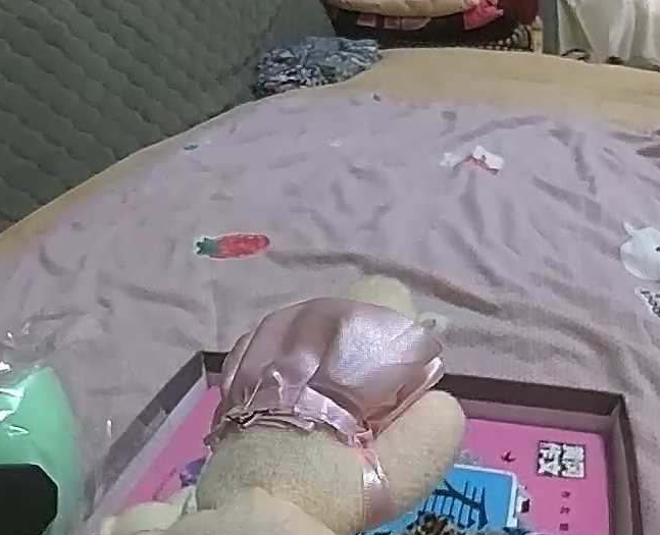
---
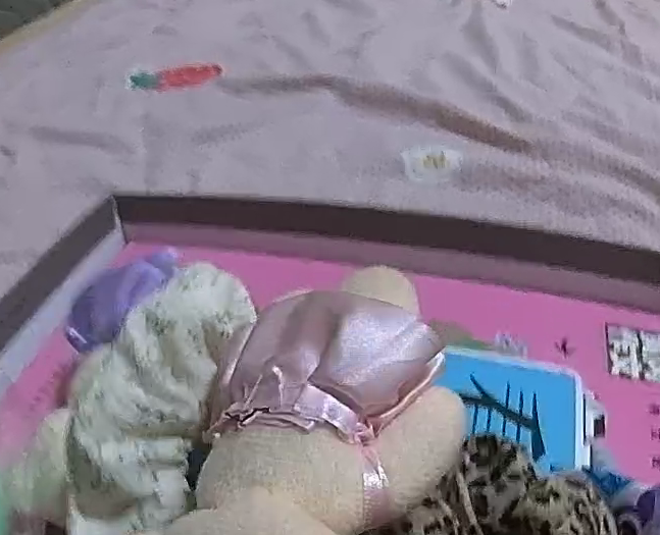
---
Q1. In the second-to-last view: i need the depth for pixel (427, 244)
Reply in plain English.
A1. Depth: 24.2 inches.

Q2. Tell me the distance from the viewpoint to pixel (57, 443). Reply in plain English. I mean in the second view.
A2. That's 6.5 inches.

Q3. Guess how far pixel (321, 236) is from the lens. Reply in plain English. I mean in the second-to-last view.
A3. 25.5 inches, roughly.

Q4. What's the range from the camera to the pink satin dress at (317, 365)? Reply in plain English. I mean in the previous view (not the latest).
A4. It's about 5.5 inches away.

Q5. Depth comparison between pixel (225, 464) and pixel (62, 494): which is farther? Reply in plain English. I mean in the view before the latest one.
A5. My answer is pixel (62, 494).

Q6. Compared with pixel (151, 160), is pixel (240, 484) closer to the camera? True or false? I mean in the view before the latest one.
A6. true

